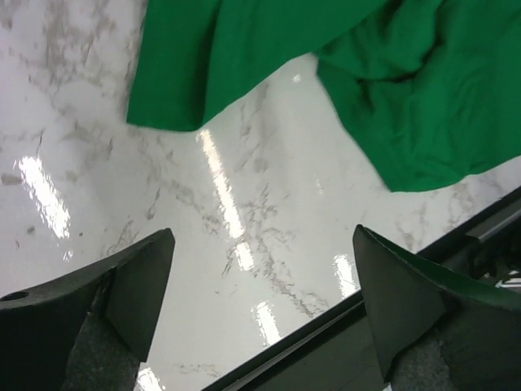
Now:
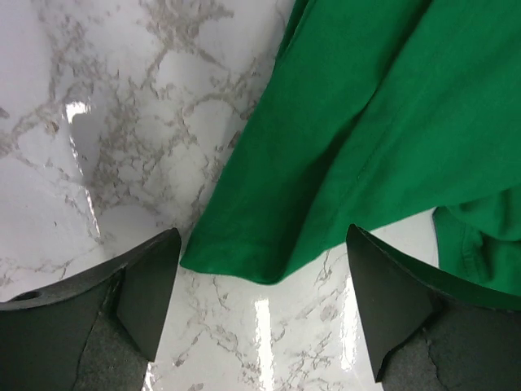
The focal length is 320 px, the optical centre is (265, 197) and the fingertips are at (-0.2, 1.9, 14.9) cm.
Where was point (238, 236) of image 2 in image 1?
[166, 97]
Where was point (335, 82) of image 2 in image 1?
out of view
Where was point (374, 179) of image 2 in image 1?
[249, 31]
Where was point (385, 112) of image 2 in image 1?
out of view
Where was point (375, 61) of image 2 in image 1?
out of view
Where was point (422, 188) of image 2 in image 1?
[287, 35]
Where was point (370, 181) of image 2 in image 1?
[247, 33]
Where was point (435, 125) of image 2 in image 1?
out of view
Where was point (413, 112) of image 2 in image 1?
out of view
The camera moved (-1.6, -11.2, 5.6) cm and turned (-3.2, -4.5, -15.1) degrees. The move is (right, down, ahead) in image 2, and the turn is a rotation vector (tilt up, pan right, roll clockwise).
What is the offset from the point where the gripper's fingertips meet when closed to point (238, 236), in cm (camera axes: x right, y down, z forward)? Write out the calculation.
Same point in image 1: (166, 97)
Lens distortion: small
Without the rotation = (166, 97) rotated by (3.2, 4.5, 15.1) degrees = (223, 60)
Shift in y = 60 − 236 = -176 px
Pixels from centre = 60 − 197 = -137 px
Depth = (focal length × move down − pixels from centre × move ahead) ÷ shift = (320 × (-11.2) − (-137) × 5.6) ÷ (-176) = (-3584 − (-767.2)) ÷ (-176) = -2816.8 ÷ (-176) = 16.0 cm
Right of the camera = (x − centre x) × depth ÷ focal length = (238 − 265) × 16.0 ÷ 320 = -1.4 cm
Down from the camera = (y − centre y) × depth ÷ focal length = (236 − 197) × 16.0 ÷ 320 = 1.9 cm
From the fingertips = (right, down, depth) − fingertips = (-1.4, 1.9, 16.0) − (-0.2, 1.9, 14.9) = (-1.2, 0.0, 1.1) cm
Would closing now pinch that exact spot? maybe
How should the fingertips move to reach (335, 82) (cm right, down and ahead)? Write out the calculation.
Same point in image 1: out of view, so can't triangulate
Depth by eye ≈ 13.9 cm
Right of the camera = (x − centre x) × depth ÷ focal length = (335 − 265) × 13.9 ÷ 320 = 3.0 cm
Down from the camera = (y − centre y) × depth ÷ focal length = (82 − 197) × 13.9 ÷ 320 = -5.0 cm
From the fingertips = (right, down, depth) − fingertips = (3.0, -5.0, 13.9) − (-0.2, 1.9, 14.9) = (3.2, -6.9, -1.0) cm
Would closing now pinch that exact spot? no
